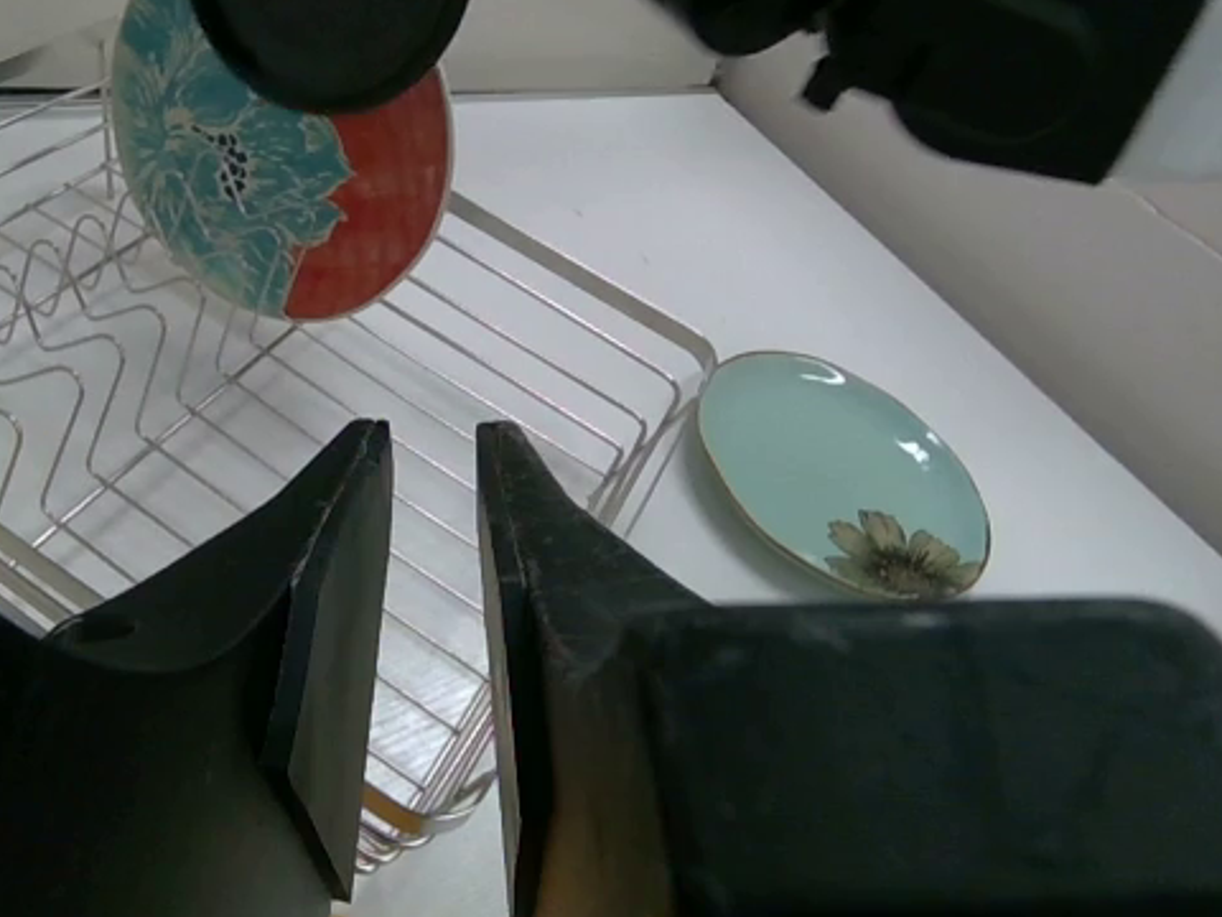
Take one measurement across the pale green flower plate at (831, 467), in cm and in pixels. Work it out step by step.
Physical size ≈ 19.4 cm
Opposite edges: (707, 388), (982, 571)
Size in pixels = √((982 - 707)² + (571 - 388)²) = 330 px
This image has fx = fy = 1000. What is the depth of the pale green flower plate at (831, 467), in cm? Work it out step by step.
Distance = focal length × physical size / size in pixels = 1000 × 19.4 / 330 = 58.8 cm
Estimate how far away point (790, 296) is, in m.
0.78
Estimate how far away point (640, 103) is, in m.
0.95
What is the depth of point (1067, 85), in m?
0.23
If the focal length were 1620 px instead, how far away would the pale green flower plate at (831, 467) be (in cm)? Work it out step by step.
Distance = focal length × physical size / size in pixels = 1620 × 19.4 / 330 = 95.2 cm
